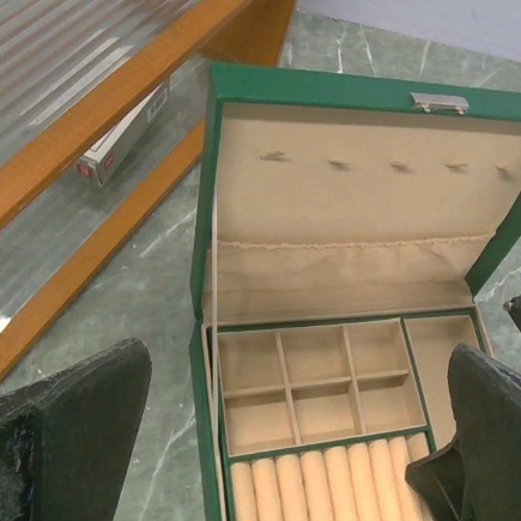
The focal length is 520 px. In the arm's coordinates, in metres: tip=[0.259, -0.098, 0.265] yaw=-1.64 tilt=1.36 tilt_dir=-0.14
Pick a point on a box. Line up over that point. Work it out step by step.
Box: pixel (377, 180)
Where the gripper would land: (206, 458)
Offset right in the image ~ 0.075 m
Offset up in the image ~ 0.154 m
Image right, in the arm's axes = (cos(yaw), sin(yaw)) = (cos(-1.64), sin(-1.64)) = (-0.069, -0.998)
Image up, in the arm's axes = (-sin(yaw), cos(yaw)) = (0.998, -0.069)
Move = offset right * image right + offset up * image up = 0.075 * (-0.069, -0.998) + 0.154 * (0.998, -0.069) = (0.149, -0.085) m
Target = tip + move = (0.259, -0.098) + (0.149, -0.085) = (0.408, -0.183) m
Length of the move = sqrt(0.149**2 + (-0.085)**2) = 0.172 m
Lined up to begin with (within 0.02 m)? 0.172 >= 0.02, so no
